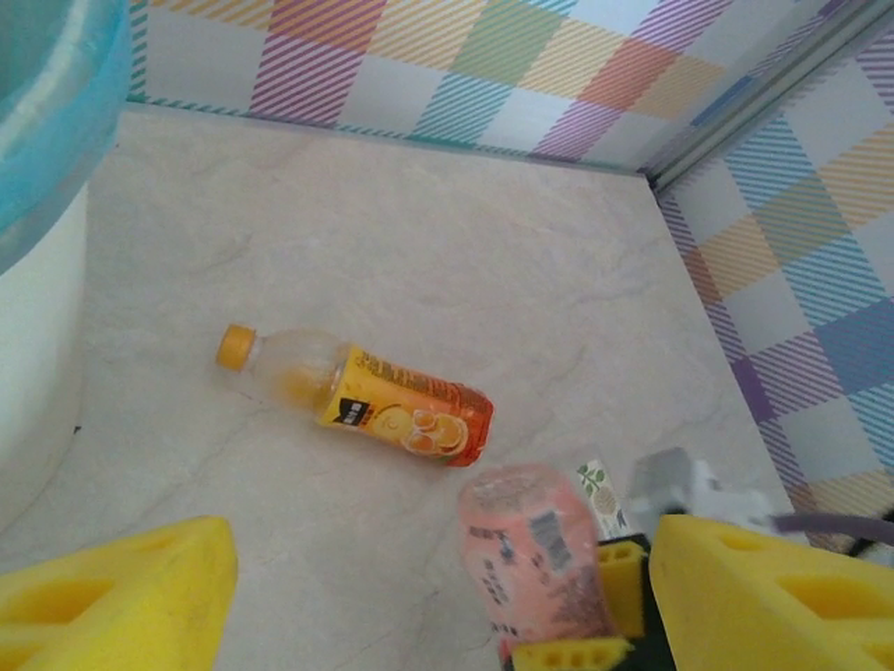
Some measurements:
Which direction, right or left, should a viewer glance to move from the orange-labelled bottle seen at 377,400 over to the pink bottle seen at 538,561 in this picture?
right
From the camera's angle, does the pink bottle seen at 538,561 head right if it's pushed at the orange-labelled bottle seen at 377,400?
no
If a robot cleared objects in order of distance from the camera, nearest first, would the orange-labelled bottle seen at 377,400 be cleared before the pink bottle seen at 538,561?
no
